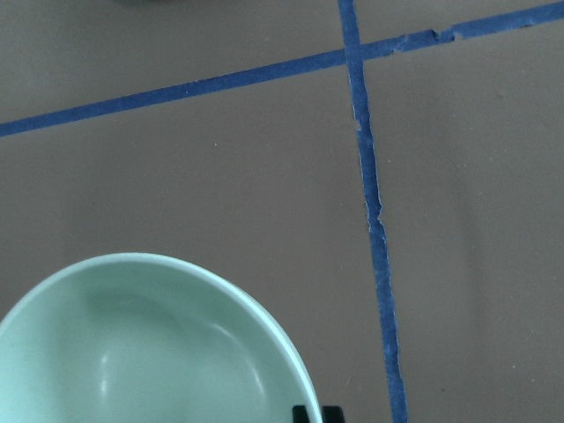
closer: the surface at (x=61, y=107) or the surface at (x=359, y=112) = The surface at (x=359, y=112).
d(the surface at (x=298, y=168), the surface at (x=226, y=40)) = 10.0 centimetres.
camera-to-surface at (x=226, y=40) distance = 27.5 centimetres.
camera depth of the surface at (x=298, y=168) = 26.6 centimetres.
dist the surface at (x=375, y=223) to the surface at (x=288, y=209) = 5.7 centimetres.
